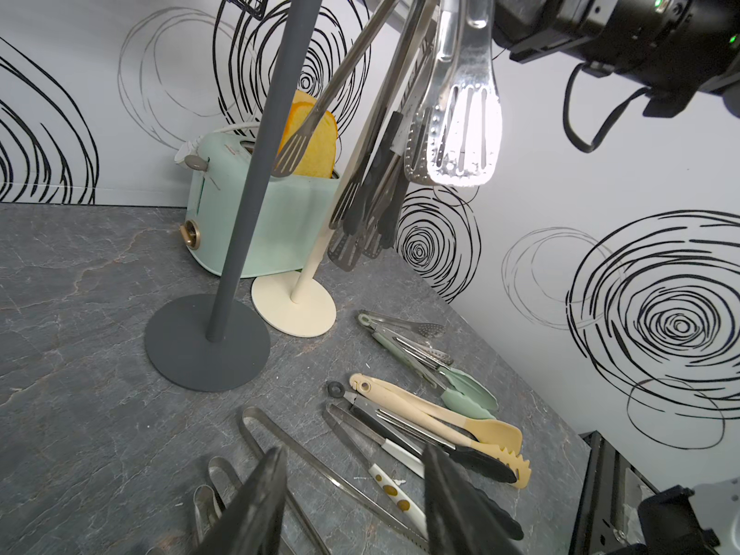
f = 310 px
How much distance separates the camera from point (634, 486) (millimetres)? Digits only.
561
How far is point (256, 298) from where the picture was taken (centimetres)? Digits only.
44.9
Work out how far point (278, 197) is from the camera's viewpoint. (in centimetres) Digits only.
40.2
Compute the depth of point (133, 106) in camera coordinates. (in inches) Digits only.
16.9
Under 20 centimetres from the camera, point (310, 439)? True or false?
false
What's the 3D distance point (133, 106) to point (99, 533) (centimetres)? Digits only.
48.0
